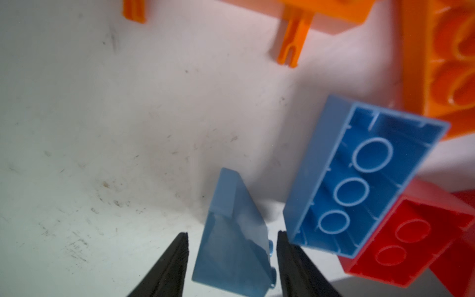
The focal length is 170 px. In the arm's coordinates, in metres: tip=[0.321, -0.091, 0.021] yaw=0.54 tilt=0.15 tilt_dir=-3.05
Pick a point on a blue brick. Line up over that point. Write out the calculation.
Blue brick: pixel (370, 145)
Where the gripper would land: (233, 243)
Error right in the image: about 0.056 m
Error up in the image: about 0.058 m
Image right, in the arm's axes = (cos(yaw), sin(yaw)) = (cos(0.54), sin(0.54)) = (0.858, 0.514)
Image up, in the arm's axes = (-sin(yaw), cos(yaw)) = (-0.514, 0.858)
Move = error right * image right + error up * image up = 0.056 * (0.858, 0.514) + 0.058 * (-0.514, 0.858) = (0.018, 0.079) m
New position = tip + move = (0.321, -0.091) + (0.018, 0.079) = (0.339, -0.012) m
Distance to move = sqrt(0.018^2 + 0.079^2) = 0.081 m
Lined up already (within 0.02 m)? 0.081 >= 0.02, so no
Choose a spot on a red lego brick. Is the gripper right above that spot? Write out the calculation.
Red lego brick: pixel (428, 219)
Where the gripper would land: (233, 243)
Error right in the image: about 0.088 m
Error up in the image: about 0.026 m
Image right, in the arm's axes = (cos(yaw), sin(yaw)) = (cos(0.54), sin(0.54)) = (0.858, 0.514)
Image up, in the arm's axes = (-sin(yaw), cos(yaw)) = (-0.514, 0.858)
Move = error right * image right + error up * image up = 0.088 * (0.858, 0.514) + 0.026 * (-0.514, 0.858) = (0.062, 0.068) m
New position = tip + move = (0.321, -0.091) + (0.062, 0.068) = (0.383, -0.023) m
Distance to move = sqrt(0.062^2 + 0.068^2) = 0.092 m
Lined up (within 0.02 m)? 0.092 >= 0.02, so no
